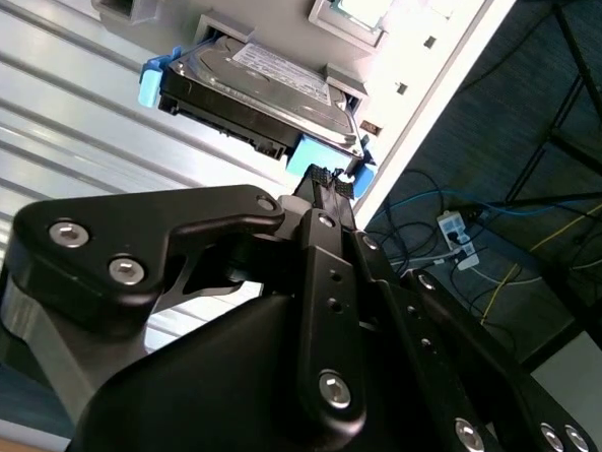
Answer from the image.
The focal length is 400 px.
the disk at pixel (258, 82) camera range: 0.20 meters
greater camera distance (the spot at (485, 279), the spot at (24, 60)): the spot at (485, 279)
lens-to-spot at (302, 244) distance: 0.11 meters
